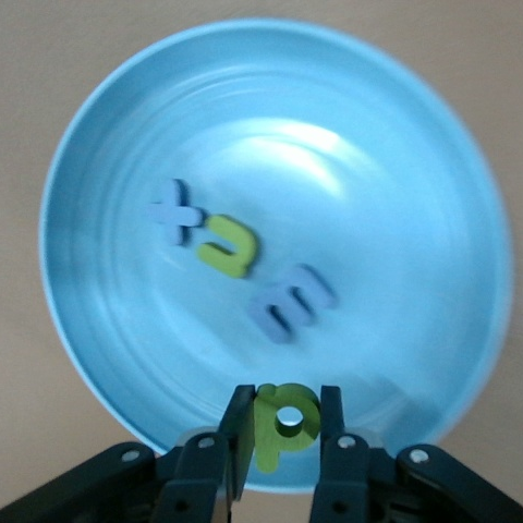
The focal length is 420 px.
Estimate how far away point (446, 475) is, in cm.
10.2
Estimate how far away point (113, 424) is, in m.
0.24
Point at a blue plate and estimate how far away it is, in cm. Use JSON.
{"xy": [257, 162], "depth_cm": 18.3}
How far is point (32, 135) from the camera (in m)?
0.20
